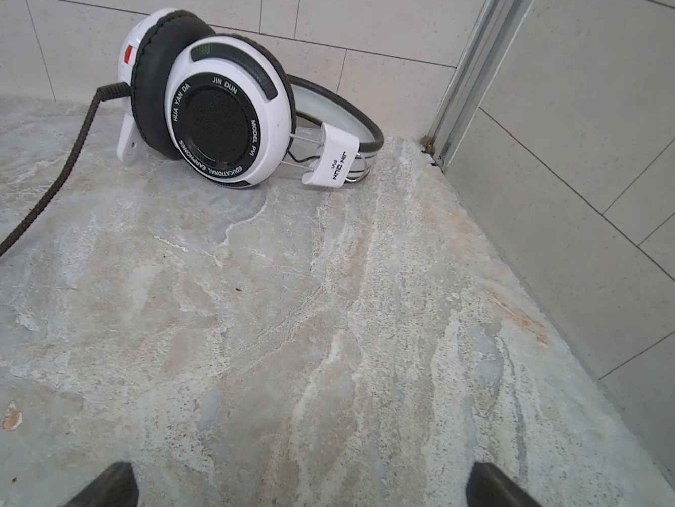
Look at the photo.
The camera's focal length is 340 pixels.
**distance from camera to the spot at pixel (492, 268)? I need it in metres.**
About 0.308 m

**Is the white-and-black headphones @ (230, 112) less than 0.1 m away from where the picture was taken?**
Nope

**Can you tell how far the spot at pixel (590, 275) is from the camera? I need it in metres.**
About 0.328 m

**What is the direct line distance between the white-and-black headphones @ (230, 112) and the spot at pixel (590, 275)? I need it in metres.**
About 0.327 m

